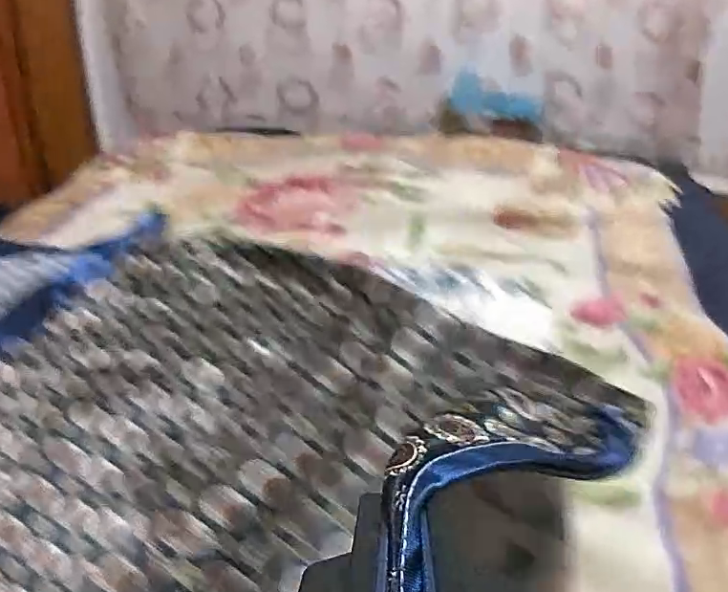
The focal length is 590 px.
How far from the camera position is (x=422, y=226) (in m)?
1.035

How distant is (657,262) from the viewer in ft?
3.008

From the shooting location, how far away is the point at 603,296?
823 mm

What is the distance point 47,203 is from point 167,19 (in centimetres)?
117.3

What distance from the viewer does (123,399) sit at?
25.6 cm

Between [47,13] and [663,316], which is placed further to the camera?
[47,13]

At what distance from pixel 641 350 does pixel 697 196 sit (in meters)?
0.666

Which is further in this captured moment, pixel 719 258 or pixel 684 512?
pixel 719 258

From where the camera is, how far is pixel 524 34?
176.6 cm

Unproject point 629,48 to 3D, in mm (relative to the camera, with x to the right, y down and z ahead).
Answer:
(843, -831, 1675)

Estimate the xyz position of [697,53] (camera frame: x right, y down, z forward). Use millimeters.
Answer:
(1074, -834, 1610)

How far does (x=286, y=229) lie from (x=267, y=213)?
0.088 metres

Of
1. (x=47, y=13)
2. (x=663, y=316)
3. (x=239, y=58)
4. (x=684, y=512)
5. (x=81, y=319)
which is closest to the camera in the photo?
(x=81, y=319)

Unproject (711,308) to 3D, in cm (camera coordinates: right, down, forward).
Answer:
(53.4, 0.8, 80.2)

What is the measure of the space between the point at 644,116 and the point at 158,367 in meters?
1.925

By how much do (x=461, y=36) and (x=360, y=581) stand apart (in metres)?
1.990

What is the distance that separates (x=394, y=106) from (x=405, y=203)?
39.62 inches

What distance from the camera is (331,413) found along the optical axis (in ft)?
0.805

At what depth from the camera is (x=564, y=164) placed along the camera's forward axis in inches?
49.60

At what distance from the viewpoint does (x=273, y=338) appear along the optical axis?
28.9cm

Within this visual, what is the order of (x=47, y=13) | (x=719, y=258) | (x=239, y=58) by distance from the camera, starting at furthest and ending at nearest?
(x=239, y=58) → (x=47, y=13) → (x=719, y=258)

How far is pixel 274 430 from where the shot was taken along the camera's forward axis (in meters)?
0.238
